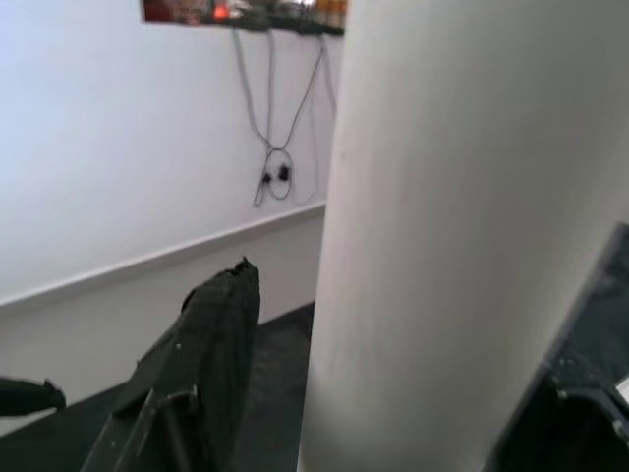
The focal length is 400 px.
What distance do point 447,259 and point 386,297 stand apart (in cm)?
1.1

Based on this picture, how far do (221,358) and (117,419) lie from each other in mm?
18

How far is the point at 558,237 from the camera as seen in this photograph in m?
0.047

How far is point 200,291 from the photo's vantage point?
85 mm

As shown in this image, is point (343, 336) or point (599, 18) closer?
point (599, 18)

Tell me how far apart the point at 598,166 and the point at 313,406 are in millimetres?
61

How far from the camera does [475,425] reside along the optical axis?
6.0 cm

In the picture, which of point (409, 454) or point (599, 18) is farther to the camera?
point (409, 454)

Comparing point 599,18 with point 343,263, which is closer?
point 599,18

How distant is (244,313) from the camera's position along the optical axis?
0.283ft

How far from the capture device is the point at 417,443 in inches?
2.41

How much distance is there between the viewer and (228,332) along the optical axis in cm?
7.5

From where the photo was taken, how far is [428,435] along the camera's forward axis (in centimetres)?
6.0

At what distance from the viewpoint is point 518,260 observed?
0.048m

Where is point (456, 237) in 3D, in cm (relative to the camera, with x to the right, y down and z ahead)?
(1.7, 0.1, 4.9)

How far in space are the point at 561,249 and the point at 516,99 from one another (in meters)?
0.019

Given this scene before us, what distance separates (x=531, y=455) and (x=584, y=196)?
0.047 metres

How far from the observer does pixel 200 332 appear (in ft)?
0.229

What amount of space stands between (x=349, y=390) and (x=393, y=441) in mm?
10

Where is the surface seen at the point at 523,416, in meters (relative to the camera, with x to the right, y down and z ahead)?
(0.034, 0.031, 0.066)

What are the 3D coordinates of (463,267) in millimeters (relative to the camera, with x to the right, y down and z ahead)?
(18, 5, 50)
